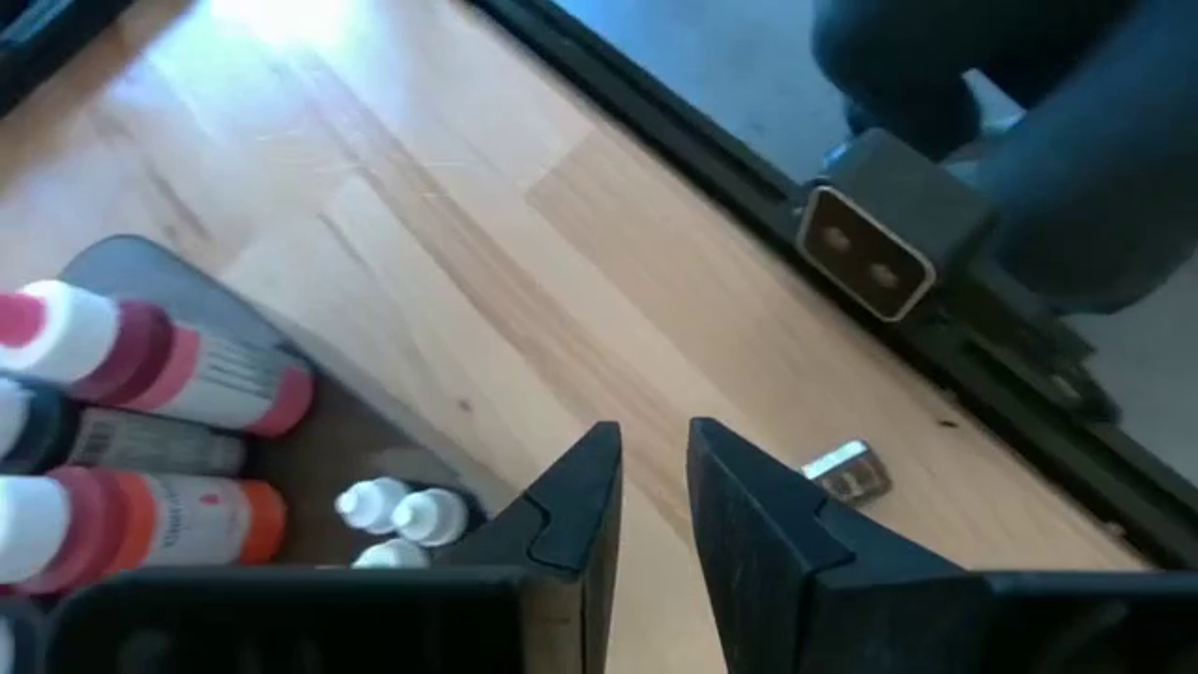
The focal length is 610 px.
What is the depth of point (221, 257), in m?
0.296
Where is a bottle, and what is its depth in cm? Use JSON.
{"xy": [98, 345], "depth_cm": 17.8}
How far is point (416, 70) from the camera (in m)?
0.289
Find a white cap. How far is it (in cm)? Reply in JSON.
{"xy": [34, 502], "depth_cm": 16.0}
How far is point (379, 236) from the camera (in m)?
0.273
